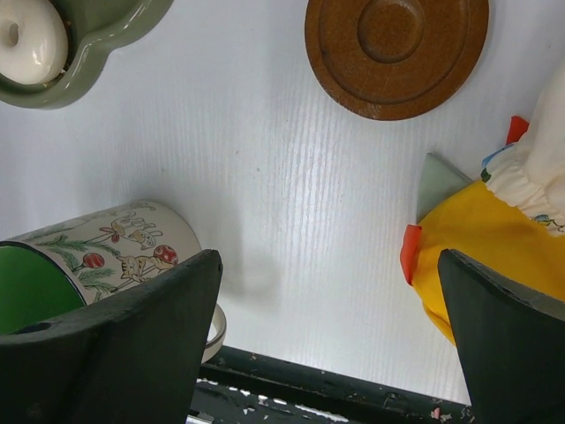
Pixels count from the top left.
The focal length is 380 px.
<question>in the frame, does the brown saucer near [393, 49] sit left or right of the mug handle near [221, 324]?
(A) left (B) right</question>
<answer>B</answer>
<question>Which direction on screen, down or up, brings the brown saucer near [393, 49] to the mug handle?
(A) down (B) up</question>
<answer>A</answer>
